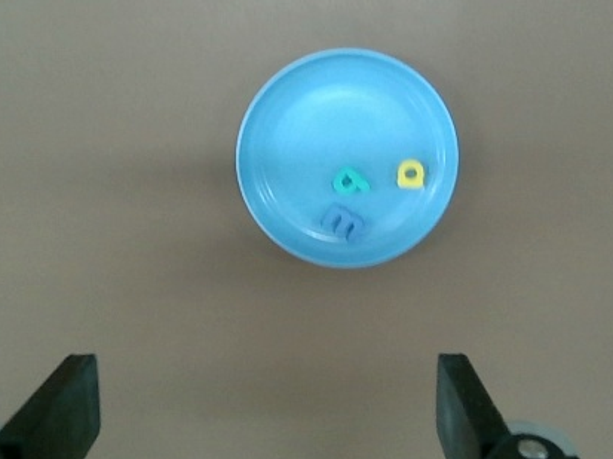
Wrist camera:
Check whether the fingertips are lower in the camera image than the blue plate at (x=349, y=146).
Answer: yes
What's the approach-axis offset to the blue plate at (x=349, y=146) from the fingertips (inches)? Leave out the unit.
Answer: 14.7
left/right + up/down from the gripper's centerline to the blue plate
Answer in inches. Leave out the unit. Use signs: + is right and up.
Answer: (+2.0, +1.3)
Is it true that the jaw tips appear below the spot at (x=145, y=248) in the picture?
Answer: yes
